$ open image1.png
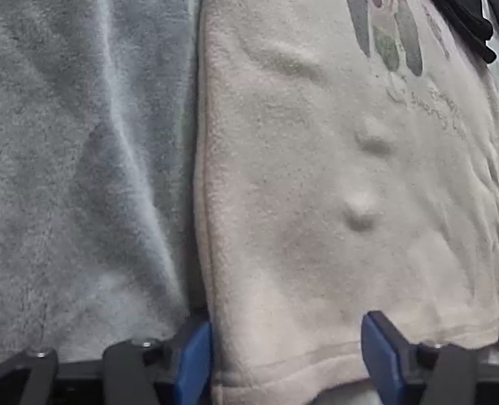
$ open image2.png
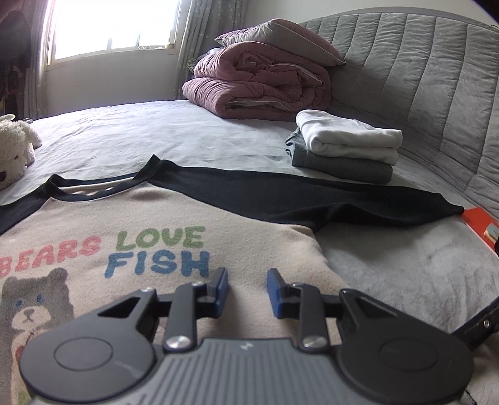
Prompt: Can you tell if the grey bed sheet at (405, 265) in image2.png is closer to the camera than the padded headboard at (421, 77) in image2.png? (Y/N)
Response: Y

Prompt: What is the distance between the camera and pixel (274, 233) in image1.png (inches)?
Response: 6.8 inches

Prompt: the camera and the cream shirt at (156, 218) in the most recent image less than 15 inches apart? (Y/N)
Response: Y

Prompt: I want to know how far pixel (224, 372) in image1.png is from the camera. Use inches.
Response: 5.5 inches

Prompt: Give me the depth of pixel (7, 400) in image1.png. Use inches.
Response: 3.3 inches

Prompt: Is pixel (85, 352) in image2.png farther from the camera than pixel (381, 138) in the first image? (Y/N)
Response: N

